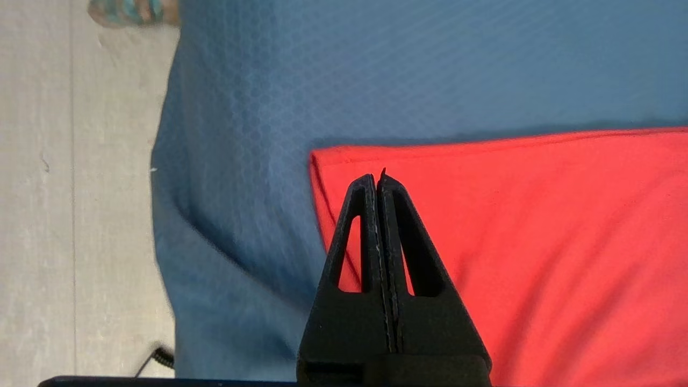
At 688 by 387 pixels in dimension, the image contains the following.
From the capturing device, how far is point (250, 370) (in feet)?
0.73

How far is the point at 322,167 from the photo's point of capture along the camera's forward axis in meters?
0.23

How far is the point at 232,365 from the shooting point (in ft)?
0.74

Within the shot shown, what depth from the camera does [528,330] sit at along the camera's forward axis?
26.3 cm

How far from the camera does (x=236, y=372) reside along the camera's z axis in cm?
22.4

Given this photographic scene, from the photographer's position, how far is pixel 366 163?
0.23 meters
